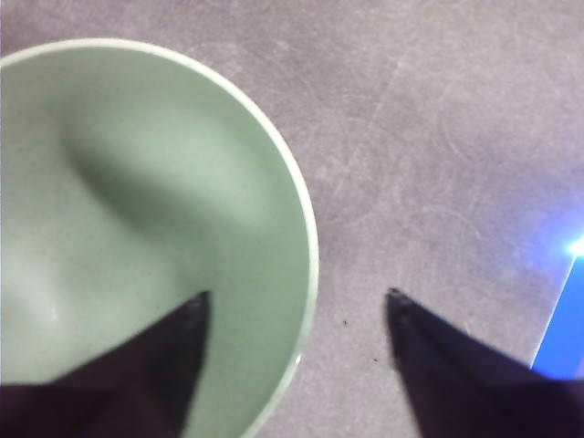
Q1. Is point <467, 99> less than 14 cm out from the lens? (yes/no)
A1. No.

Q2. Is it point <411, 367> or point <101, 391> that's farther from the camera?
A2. Point <411, 367>.

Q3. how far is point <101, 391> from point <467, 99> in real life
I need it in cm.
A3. 25.7 cm.

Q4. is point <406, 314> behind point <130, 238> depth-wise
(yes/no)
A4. No.

